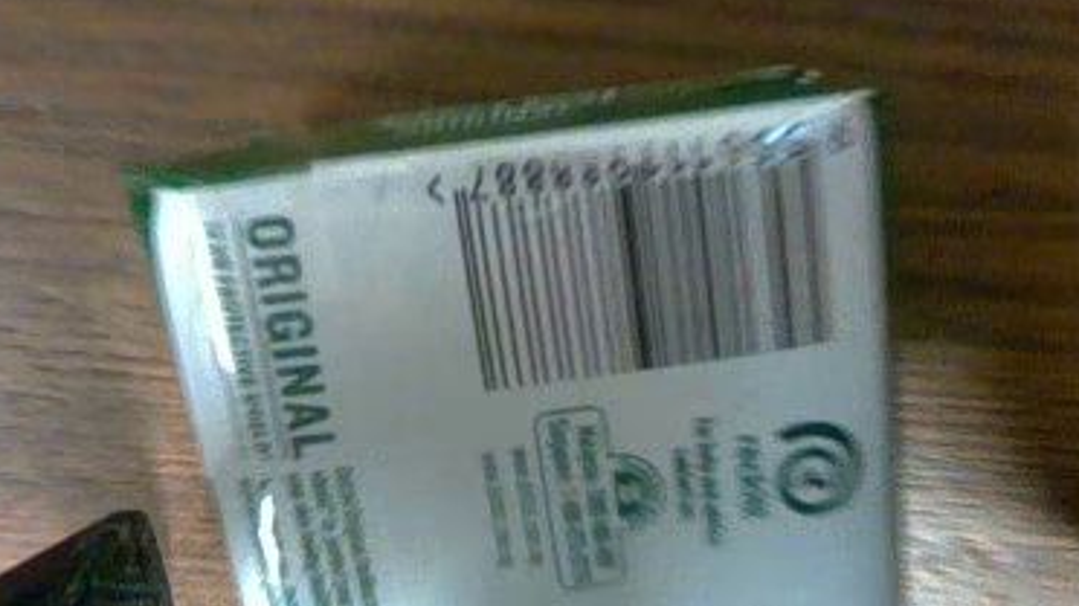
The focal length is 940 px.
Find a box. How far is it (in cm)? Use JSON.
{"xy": [526, 300], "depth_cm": 6.7}
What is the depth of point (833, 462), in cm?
7.0
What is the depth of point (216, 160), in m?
0.070
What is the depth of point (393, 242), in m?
0.066
